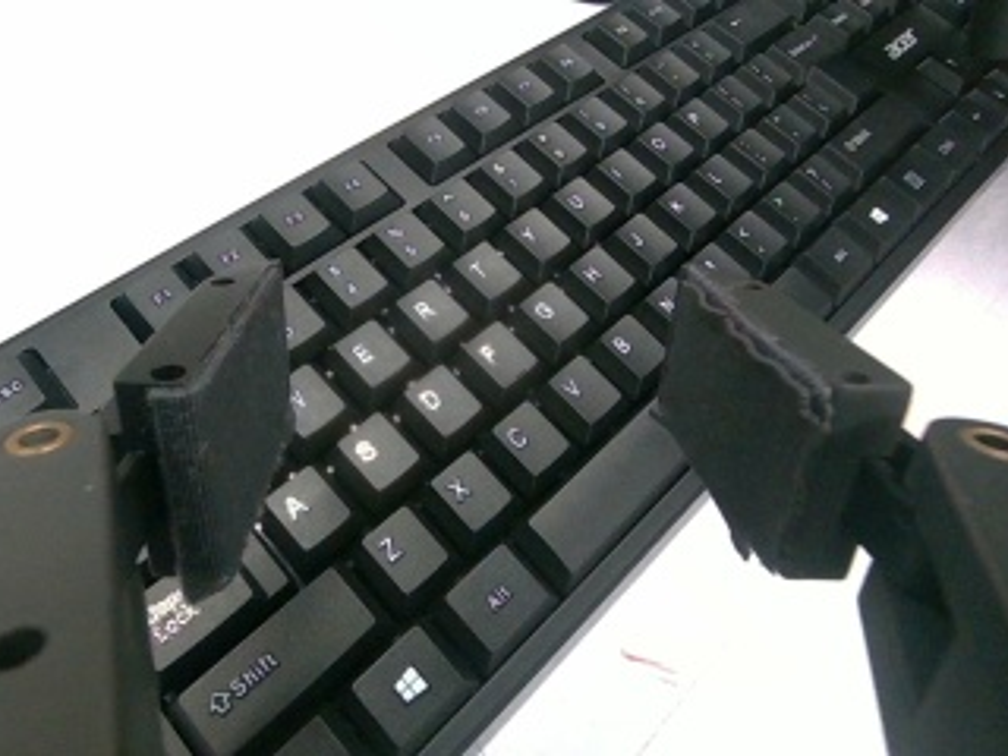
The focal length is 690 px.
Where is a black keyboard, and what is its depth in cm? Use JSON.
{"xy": [757, 140], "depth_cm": 20.8}
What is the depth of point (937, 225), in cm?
21.0
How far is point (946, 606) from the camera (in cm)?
6.5
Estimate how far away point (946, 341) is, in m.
0.208
